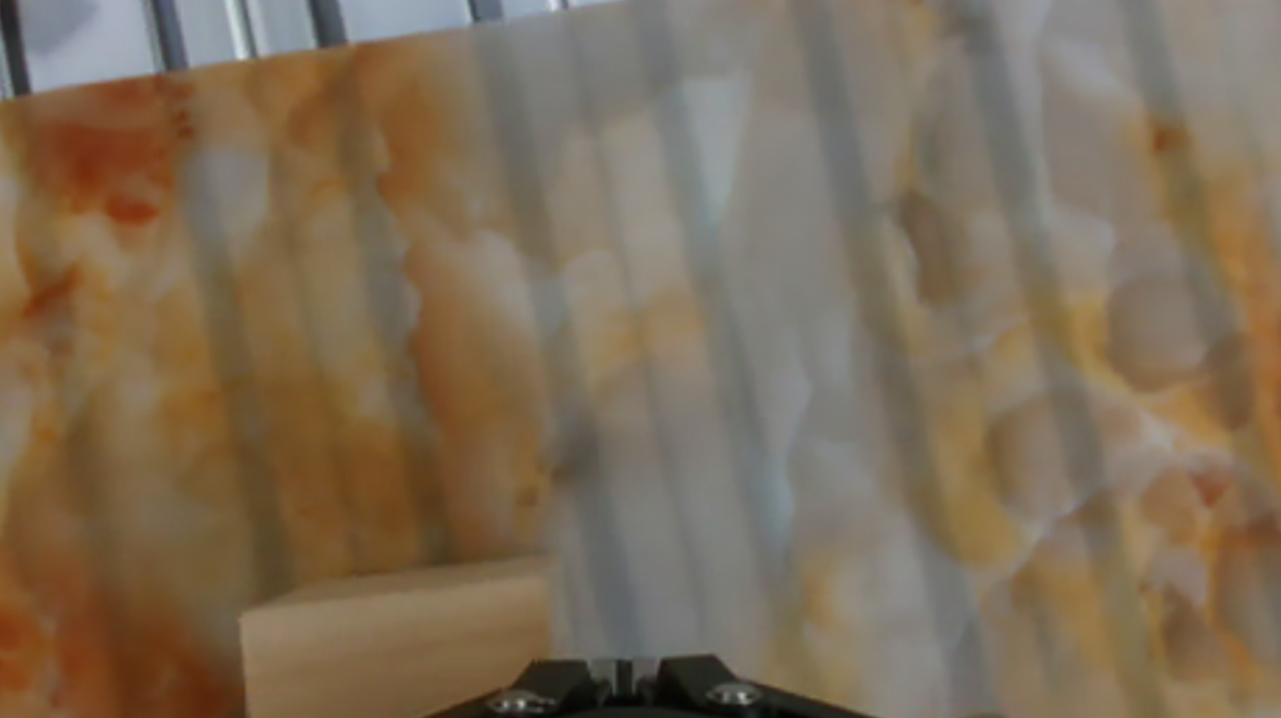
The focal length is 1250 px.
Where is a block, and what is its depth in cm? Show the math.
Location: (374, 649)
Opposite edges: (245, 674), (549, 638)
Apparent size = sqrt((549 - 245)^2 + (674 - 638)^2) = 306 px
Actual size: about 5.9 cm
Distance = focal length * actual size / apparent size = 1250 * 5.9 / 306 = 24.1 cm
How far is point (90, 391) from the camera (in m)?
0.311
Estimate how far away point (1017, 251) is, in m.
0.313
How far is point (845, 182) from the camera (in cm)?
31.5
